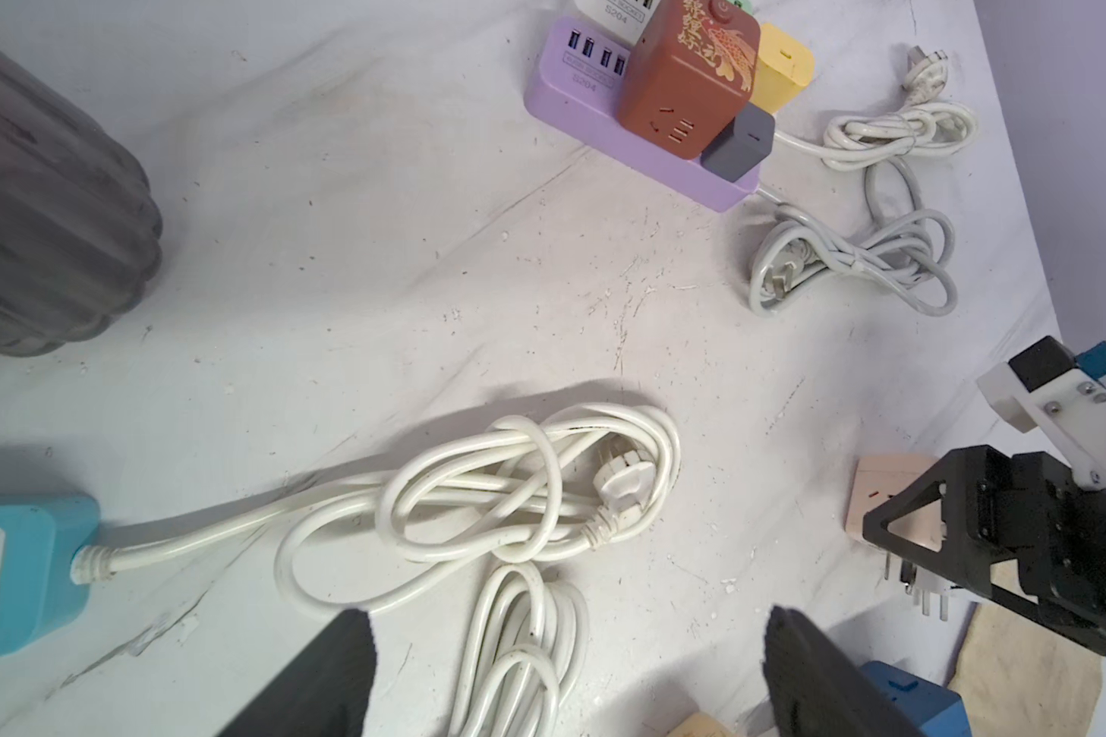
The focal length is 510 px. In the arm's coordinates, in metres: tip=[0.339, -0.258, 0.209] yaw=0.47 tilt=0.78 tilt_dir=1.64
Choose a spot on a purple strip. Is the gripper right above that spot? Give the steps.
Purple strip: at (648, 163)
Where the gripper would land: (460, 544)
Error right in the picture ≈ 0.113 m
Error up in the picture ≈ 0.214 m
Picture right, in the arm's axes = (cos(yaw), sin(yaw)) = (cos(0.47), sin(0.47)) = (0.892, 0.453)
Picture up, in the arm's axes = (-sin(yaw), cos(yaw)) = (-0.453, 0.892)
Move = error right × picture right + error up × picture up = 0.113 × (0.892, 0.453) + 0.214 × (-0.453, 0.892) = (0.004, 0.242) m
Goal = tip + move = (0.339, -0.258) + (0.004, 0.242) = (0.343, -0.016) m
Length of the move = √(0.004² + 0.242²) = 0.242 m
Lined up (within 0.02 m)? 0.242 ≥ 0.02, so no
